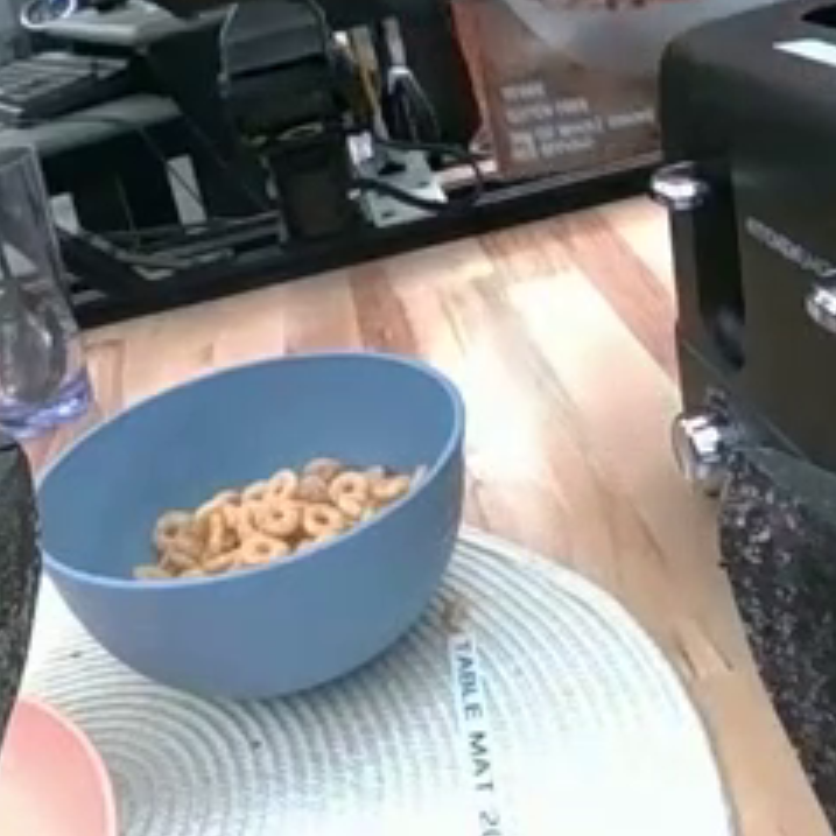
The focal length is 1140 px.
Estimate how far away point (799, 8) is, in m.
0.380
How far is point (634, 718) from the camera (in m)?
0.323
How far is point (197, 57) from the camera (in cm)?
122.4
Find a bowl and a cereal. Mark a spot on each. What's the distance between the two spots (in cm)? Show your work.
Bowl: at (257, 631), depth ≈ 31.9 cm
Cereal: at (274, 519), depth ≈ 38.5 cm
Difference across the image ≈ 2.0 cm
Depth difference = 38.5 - 31.9 = 6.6 cm
Straight-line distance = √(difference across the image² + depth difference²) = √(2.0² + 6.6²) = 6.9 cm
